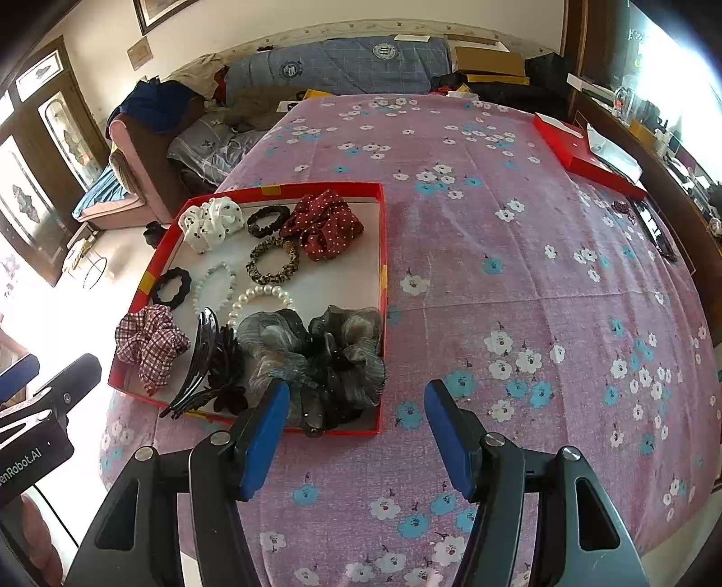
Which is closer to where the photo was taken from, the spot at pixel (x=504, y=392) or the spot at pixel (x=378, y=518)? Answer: spot at pixel (x=378, y=518)
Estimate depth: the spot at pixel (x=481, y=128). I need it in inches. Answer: 16.9
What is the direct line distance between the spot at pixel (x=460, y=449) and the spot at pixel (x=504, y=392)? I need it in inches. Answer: 6.1
